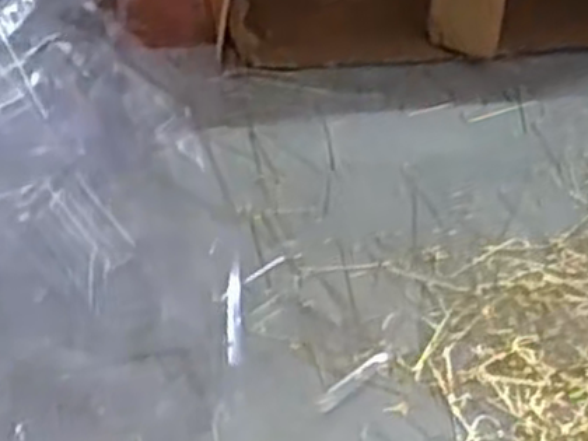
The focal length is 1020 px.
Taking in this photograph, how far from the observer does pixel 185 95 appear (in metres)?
0.69

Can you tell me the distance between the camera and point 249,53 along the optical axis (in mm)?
742

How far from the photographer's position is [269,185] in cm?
63.4

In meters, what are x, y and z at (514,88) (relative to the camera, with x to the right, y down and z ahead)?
(0.164, -0.099, 0.760)

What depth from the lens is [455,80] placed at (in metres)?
0.77

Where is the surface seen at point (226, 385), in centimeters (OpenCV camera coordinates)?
(-3.3, 7.9, 50.2)

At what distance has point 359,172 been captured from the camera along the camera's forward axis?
65.4cm

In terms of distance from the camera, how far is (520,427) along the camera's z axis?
505 millimetres

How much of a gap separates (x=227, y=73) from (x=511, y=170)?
0.688 ft

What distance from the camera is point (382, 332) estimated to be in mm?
546

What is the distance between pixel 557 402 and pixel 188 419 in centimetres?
18.3

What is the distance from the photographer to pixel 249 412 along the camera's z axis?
1.621ft

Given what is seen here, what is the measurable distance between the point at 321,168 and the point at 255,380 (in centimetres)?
18.5

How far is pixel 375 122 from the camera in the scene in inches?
27.66

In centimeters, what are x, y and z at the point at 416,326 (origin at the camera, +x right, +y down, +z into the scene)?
(6.5, 5.5, 55.1)

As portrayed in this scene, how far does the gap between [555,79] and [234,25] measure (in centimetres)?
24.7
